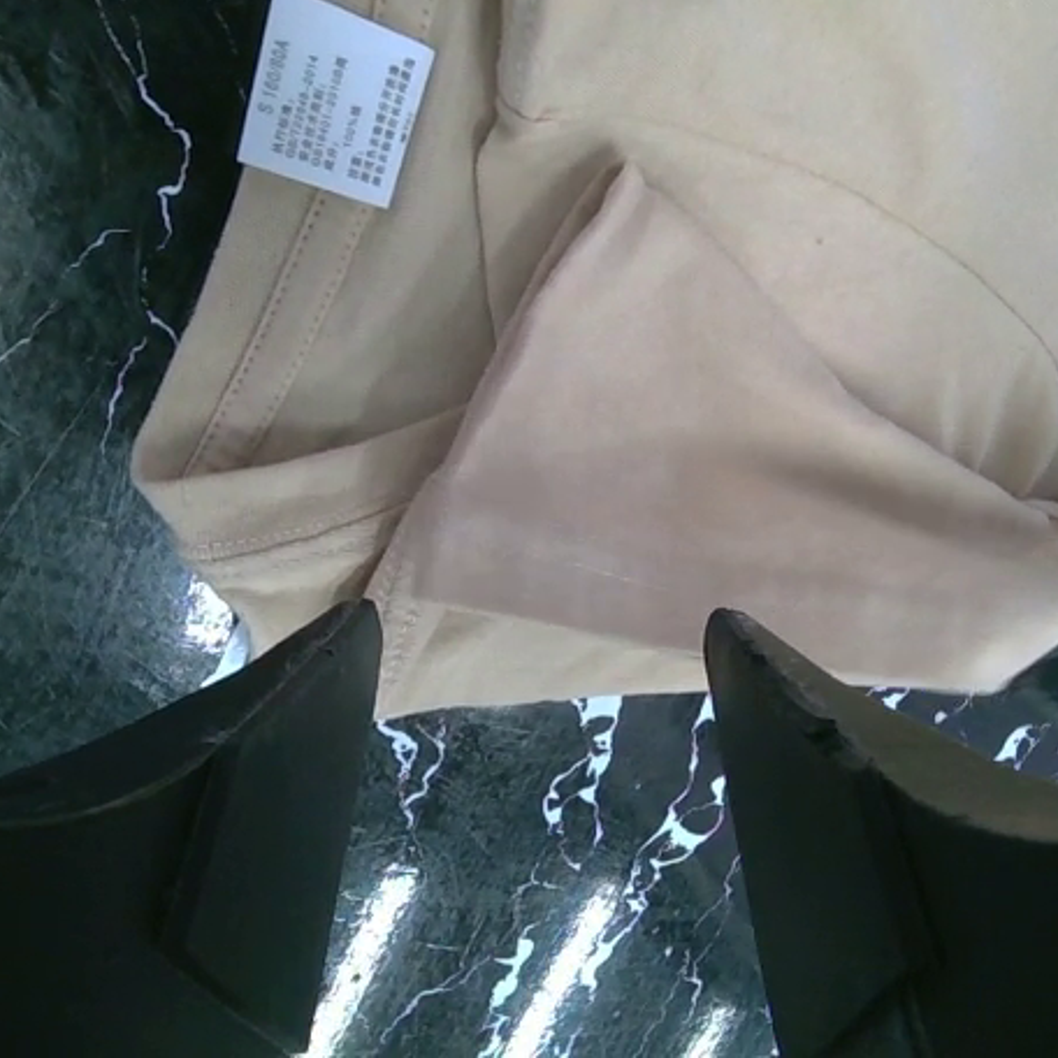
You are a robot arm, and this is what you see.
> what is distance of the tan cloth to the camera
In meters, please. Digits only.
0.223
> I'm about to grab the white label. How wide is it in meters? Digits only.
0.029
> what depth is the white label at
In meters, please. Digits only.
0.162
